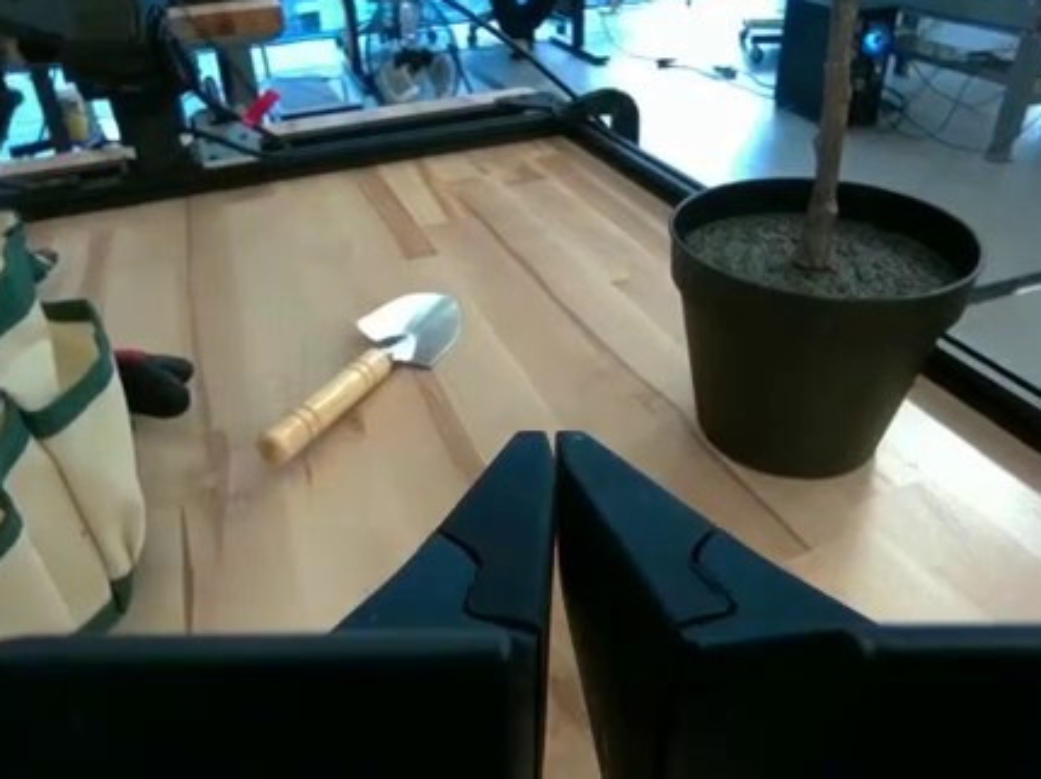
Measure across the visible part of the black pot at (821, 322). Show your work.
Real size ≈ 9.6 cm
Edges: (688, 329), (945, 329)
Size in pixels = 945 - 688 = 257 px
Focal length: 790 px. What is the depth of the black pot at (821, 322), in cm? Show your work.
Distance from the camera = focal length × real size / size in pixels = 790 × 9.6 / 257 = 29.5 cm
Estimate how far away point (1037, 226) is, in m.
2.43
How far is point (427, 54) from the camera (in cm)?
353.0
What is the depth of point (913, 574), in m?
0.29
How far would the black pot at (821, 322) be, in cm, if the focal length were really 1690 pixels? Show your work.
Distance from the camera = focal length × real size / size in pixels = 1690 × 9.6 / 257 = 63.1 cm
